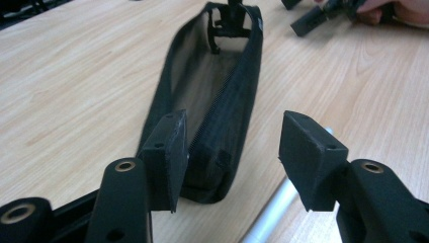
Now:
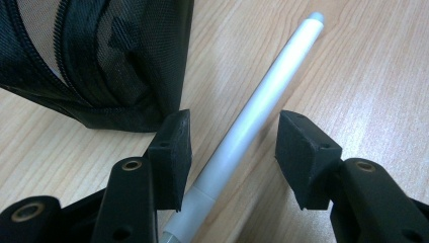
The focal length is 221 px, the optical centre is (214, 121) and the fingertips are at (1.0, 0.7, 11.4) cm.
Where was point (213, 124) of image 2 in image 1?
[259, 193]
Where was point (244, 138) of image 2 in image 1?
[283, 205]
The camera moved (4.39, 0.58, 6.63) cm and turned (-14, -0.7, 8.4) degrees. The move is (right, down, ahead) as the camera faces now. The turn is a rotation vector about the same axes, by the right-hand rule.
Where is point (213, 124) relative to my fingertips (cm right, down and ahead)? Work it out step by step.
Match in image 1: (259, 193)
Lens distortion: small
With the camera's turn undone = (259, 193) rotated by (14, 0.7, -8.4) degrees = (266, 130)
Parallax in x = 266 − 213 = 53 px
Pixels from centre = 266 − 214 = 52 px
Depth = (focal length × move right − pixels from centre × move ahead) ÷ parallax = (221 × 4.39 − 52 × 6.63) ÷ 53 = (970.19 − 344.76) ÷ 53 = 625.43 ÷ 53 = 11.8 cm
Right of the camera = (x − centre x) × depth ÷ focal length = (213 − 214) × 11.8 ÷ 221 = -0.1 cm
Down from the camera = (y − centre y) × depth ÷ focal length = (124 − 121) × 11.8 ÷ 221 = 0.2 cm
From the fingertips = (right, down, depth) − fingertips = (-0.1, 0.2, 11.8) − (1.0, 0.7, 11.4) = (-1.1, -0.5, 0.4) cm
Is that point where the fingertips would close? maybe
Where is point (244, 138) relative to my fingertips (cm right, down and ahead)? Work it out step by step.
Match in image 1: (283, 205)
Lens distortion: small
With the camera's turn undone = (283, 205) rotated by (14, 0.7, -8.4) degrees = (289, 137)
Parallax in x = 289 − 244 = 45 px
Pixels from centre = 289 − 214 = 75 px
Depth = (focal length × move right − pixels from centre × move ahead) ÷ parallax = (221 × 4.39 − 75 × 6.63) ÷ 45 = (970.19 − 497.25) ÷ 45 = 472.94 ÷ 45 = 10.5 cm
Right of the camera = (x − centre x) × depth ÷ focal length = (244 − 214) × 10.5 ÷ 221 = 1.4 cm
Down from the camera = (y − centre y) × depth ÷ focal length = (138 − 121) × 10.5 ÷ 221 = 0.8 cm
From the fingertips = (right, down, depth) − fingertips = (1.4, 0.8, 10.5) − (1.0, 0.7, 11.4) = (0.4, 0.1, -0.9) cm
Is that point where the fingertips would close? yes
